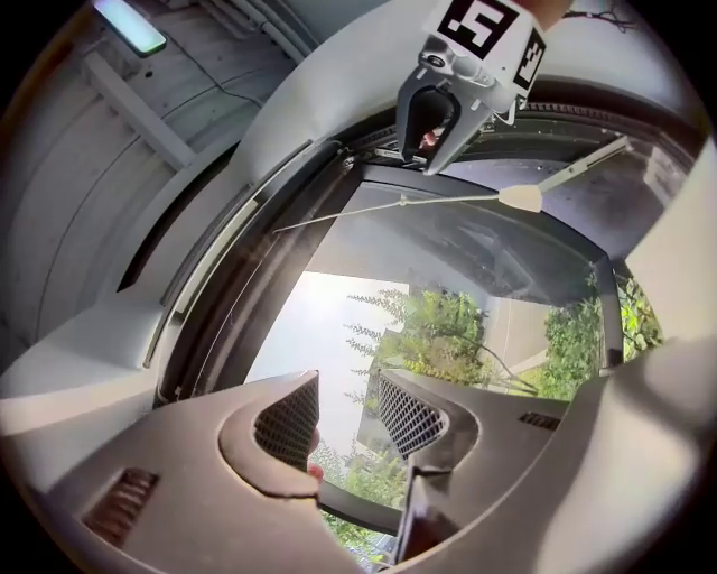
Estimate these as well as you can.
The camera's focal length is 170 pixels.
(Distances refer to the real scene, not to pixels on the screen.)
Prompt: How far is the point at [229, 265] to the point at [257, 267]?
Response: 4.9 centimeters

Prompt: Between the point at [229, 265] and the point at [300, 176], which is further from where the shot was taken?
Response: the point at [300, 176]

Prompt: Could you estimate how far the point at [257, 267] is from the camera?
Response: 26.9 centimeters

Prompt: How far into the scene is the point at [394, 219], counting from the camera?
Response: 36.5 centimeters

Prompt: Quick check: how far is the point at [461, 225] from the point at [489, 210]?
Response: 10.3 centimeters

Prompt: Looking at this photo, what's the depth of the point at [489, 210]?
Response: 33.5 centimeters

